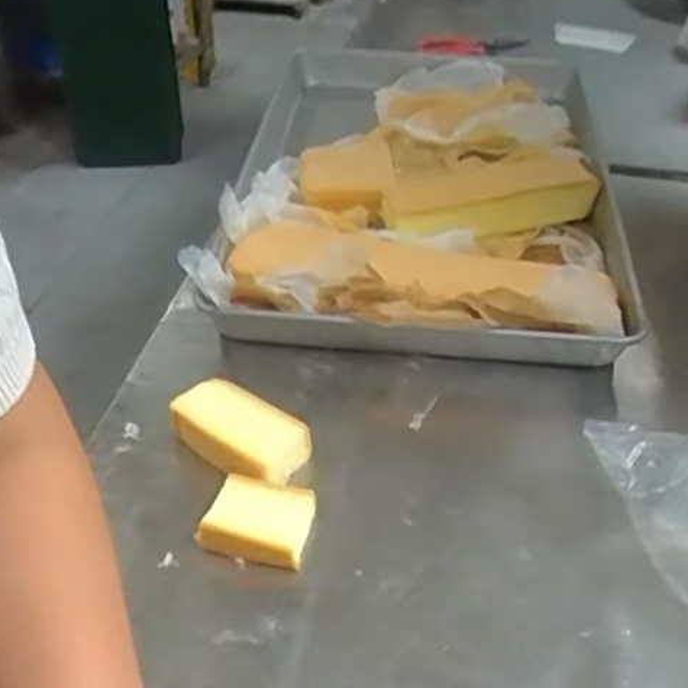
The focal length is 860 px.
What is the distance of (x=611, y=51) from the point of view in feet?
4.404

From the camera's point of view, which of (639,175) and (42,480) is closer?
(42,480)

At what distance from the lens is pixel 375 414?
727 mm

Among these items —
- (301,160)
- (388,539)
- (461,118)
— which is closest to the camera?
(388,539)

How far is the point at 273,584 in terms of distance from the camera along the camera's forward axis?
59.1 centimetres

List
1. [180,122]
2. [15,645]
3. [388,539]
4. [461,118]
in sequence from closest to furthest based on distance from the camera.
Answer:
1. [15,645]
2. [388,539]
3. [461,118]
4. [180,122]

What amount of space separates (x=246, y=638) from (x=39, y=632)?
228 millimetres

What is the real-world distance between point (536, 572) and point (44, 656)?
35.8 cm

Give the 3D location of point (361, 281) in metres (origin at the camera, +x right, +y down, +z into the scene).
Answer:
(0.015, -0.055, 0.748)

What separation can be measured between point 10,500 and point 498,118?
0.863 metres

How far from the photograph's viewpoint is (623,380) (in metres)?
0.767

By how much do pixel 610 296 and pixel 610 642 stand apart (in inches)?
12.41

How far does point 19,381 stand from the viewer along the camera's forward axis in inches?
13.76

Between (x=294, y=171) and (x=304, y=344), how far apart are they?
273mm

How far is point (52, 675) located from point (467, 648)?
0.285 m

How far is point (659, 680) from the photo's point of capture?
53.9 centimetres

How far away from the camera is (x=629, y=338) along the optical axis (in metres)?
0.728

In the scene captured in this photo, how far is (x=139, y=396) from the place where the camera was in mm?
704

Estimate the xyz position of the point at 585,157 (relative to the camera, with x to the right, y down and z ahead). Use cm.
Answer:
(27.6, -21.3, 96.6)

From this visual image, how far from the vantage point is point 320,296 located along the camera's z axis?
762mm

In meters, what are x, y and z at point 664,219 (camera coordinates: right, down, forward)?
(0.381, -0.148, 1.006)

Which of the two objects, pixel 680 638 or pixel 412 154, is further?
pixel 412 154

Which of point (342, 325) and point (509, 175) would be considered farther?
point (509, 175)
